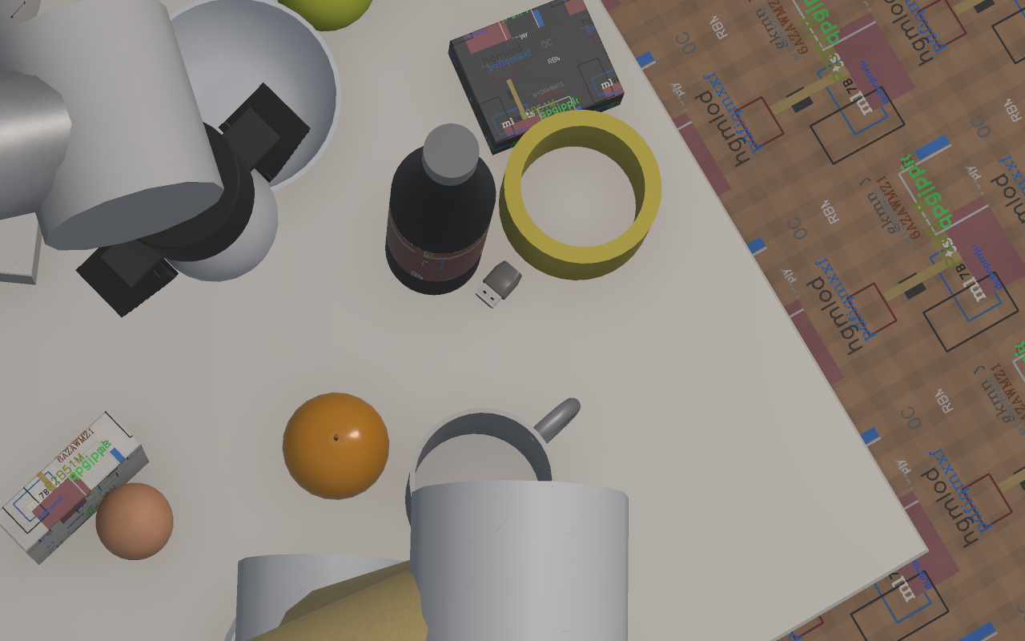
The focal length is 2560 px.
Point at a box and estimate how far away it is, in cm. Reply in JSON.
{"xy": [72, 487], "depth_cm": 147.2}
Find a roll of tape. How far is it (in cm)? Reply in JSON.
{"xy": [603, 141], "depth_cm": 158.6}
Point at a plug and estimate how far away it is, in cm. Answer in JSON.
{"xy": [499, 284], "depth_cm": 158.0}
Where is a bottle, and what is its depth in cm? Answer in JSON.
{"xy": [440, 212], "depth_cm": 142.2}
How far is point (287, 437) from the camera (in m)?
1.518
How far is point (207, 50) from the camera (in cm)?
159.2
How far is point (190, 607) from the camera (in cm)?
153.6
